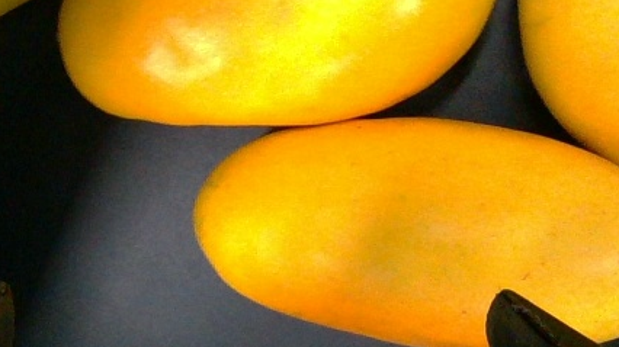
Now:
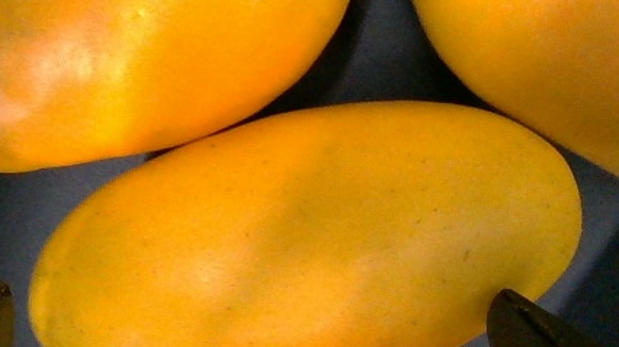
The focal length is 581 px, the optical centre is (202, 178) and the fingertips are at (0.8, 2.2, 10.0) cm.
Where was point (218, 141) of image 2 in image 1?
[361, 126]
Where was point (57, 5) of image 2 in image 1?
out of view
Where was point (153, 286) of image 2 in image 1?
[283, 220]
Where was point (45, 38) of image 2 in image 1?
[233, 20]
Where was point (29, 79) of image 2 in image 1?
[212, 50]
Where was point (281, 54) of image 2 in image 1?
[416, 66]
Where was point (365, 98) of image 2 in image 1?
[474, 118]
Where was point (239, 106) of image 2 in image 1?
[372, 102]
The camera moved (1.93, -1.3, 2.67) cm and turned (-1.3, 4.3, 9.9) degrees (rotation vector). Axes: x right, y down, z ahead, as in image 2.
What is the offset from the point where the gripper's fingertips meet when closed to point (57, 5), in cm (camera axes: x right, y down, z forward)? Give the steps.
In image 1: out of view, so can't triangulate
Depth ≈ 9.6 cm
Right of the camera = (x − centre x) × depth ÷ focal length = (57 − 202) × 9.6 ÷ 581 = -2.4 cm
Down from the camera = (y − centre y) × depth ÷ focal length = (5 − 178) × 9.6 ÷ 581 = -2.9 cm
From the fingertips = (right, down, depth) − fingertips = (-2.4, -2.9, 9.6) − (0.8, 2.2, 10.0) = (-3.2, -5.1, -0.4) cm
Would closing now pinch that exact spot? no
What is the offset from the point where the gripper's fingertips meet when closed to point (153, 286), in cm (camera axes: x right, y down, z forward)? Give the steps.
In image 1: (283, 220)
Lens distortion: small
Without the rotation = (283, 220) rotated by (1.3, -4.3, -9.9) degrees = (244, 196)
Parallax in x = 244 − 153 = 91 px
Pixels from centre = 244 − 202 = 42 px
Depth = (focal length × move right − pixels from centre × move ahead) ÷ parallax = (581 × 1.93 − 42 × 2.67) ÷ 91 = (1121.33 − 112.14) ÷ 91 = 1009.19 ÷ 91 = 11.1 cm
Right of the camera = (x − centre x) × depth ÷ focal length = (153 − 202) × 11.1 ÷ 581 = -0.9 cm
Down from the camera = (y − centre y) × depth ÷ focal length = (286 − 178) × 11.1 ÷ 581 = 2.1 cm
From the fingertips = (right, down, depth) − fingertips = (-0.9, 2.1, 11.1) − (0.8, 2.2, 10.0) = (-1.7, -0.1, 1.1) cm
Would closing now pinch that exact spot? maybe
